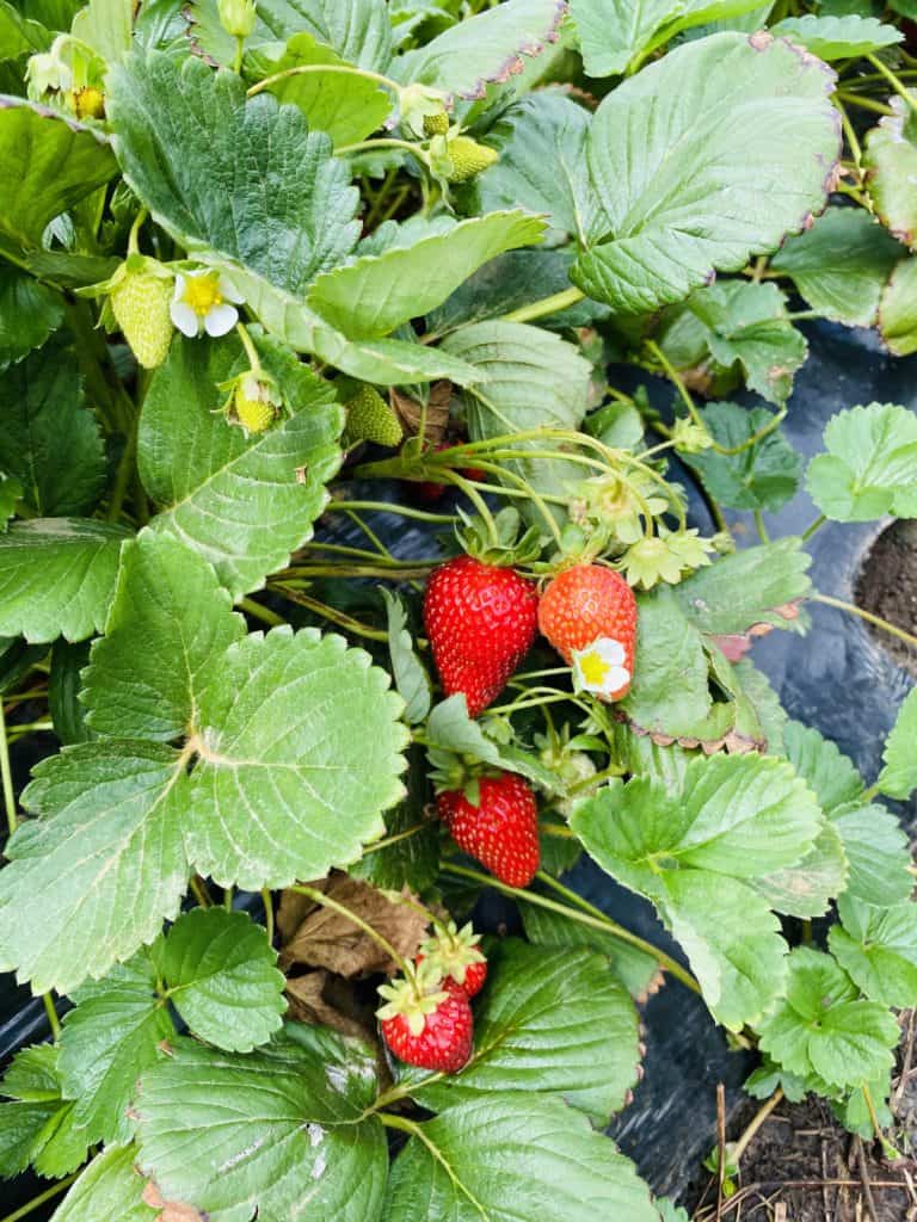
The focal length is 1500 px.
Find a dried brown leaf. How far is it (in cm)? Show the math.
Location: (346, 936)
Opposite edges: (285, 940), (425, 924)
Span in pixels = sqrt((425 - 285)**2 + (940 - 924)**2) = 141 px
Real span ~ 4.1 cm
Depth = focal length * real span / span in pixels = 1500 * 4.1 / 141 = 43.6 cm
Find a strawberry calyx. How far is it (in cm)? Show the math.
Location: (413, 997)
Opposite edges: (380, 1020), (439, 970)
Span in pixels = sqrt((439 - 380)**2 + (1020 - 970)**2) = 77 px
Real span ~ 2.0 cm
Depth = focal length * real span / span in pixels = 1500 * 2.0 / 77 = 39.0 cm
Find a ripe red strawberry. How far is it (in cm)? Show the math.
Location: (478, 627)
Opposite edges: (475, 716), (478, 560)
Span in pixels = sqrt((478 - 475)**2 + (716 - 560)**2) = 156 px
Real span ~ 4.1 cm
Depth = focal length * real span / span in pixels = 1500 * 4.1 / 156 = 39.4 cm
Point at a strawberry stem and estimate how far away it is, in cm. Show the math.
Location: (578, 915)
Opposite edges: (444, 862), (699, 983)
Span in pixels = sqrt((699 - 444)**2 + (983 - 862)**2) = 282 px
Real span ~ 8.5 cm
Depth = focal length * real span / span in pixels = 1500 * 8.5 / 282 = 45.2 cm
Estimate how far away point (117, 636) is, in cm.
33.6
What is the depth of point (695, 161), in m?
0.39
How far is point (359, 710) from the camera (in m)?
0.33
